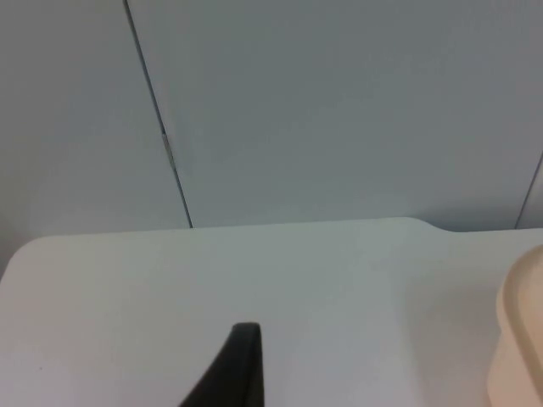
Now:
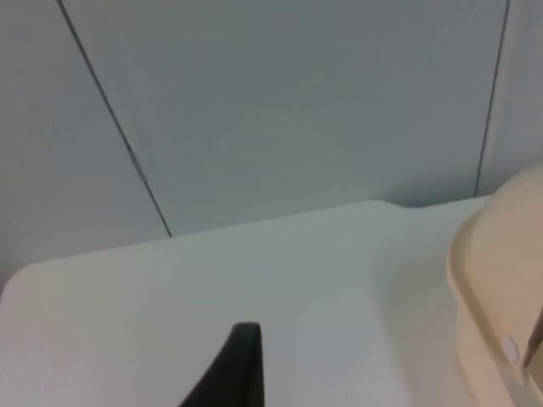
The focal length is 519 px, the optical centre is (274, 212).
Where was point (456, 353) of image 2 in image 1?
[487, 392]
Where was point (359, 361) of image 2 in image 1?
[380, 387]
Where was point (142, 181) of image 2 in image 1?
[171, 167]
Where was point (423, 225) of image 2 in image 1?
[460, 250]
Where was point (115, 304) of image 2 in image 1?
[127, 292]
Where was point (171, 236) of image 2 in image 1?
[192, 227]
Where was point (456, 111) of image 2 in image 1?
[513, 134]
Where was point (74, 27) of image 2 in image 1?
out of view
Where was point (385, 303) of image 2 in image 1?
[413, 329]
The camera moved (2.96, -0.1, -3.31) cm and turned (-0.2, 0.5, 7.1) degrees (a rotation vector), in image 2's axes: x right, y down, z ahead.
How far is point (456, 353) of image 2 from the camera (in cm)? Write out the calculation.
Same point in image 1: (487, 392)
Lens distortion: small
Without the rotation = (487, 392) rotated by (0.2, -0.5, -7.1) degrees = (502, 362)
Disparity in x = 502 - 456 = 46 px
Pixels from centre = 502 - 274 = 228 px
Depth = (focal length * move right - pixels from centre * move ahead) / disparity = (519 * 2.96 - 228 * (-3.31)) / 46 = (1536.24 - (-754.68)) / 46 = 2290.92 / 46 = 49.8 cm
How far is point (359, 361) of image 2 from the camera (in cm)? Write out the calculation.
Same point in image 1: (380, 387)
Lens distortion: small
Without the rotation = (380, 387) rotated by (0.2, -0.5, -7.1) degrees = (396, 371)
Disparity in x = 396 - 359 = 37 px
Pixels from centre = 396 - 274 = 122 px
Depth = (focal length * move right - pixels from centre * move ahead) / disparity = (519 * 2.96 - 122 * (-3.31)) / 37 = (1536.24 - (-403.82)) / 37 = 1940.06 / 37 = 52.4 cm
